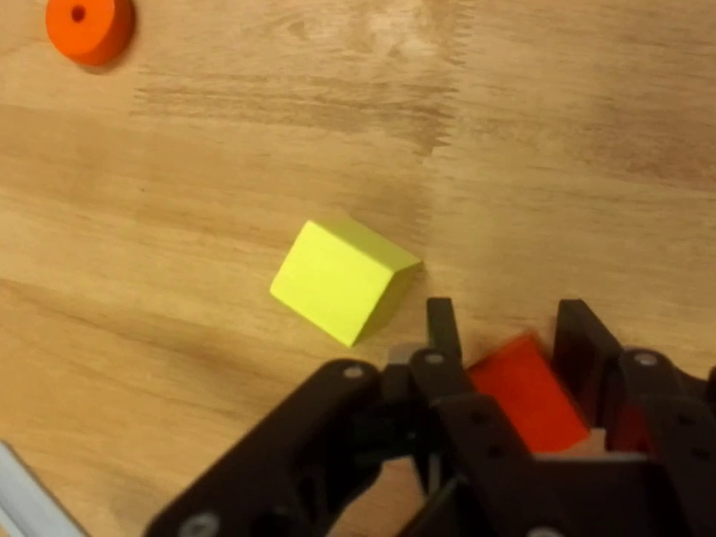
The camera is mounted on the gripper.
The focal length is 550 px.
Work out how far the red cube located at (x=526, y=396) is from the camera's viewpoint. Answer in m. 0.149 m, roughly.
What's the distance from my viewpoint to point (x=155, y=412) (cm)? 22.9 cm, roughly.
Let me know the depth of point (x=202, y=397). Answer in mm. Depth: 221 mm.
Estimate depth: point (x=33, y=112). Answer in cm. I'd say 25.5 cm.
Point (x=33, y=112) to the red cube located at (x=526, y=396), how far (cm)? Best guess: 24.1 cm.
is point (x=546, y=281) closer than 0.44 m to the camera yes
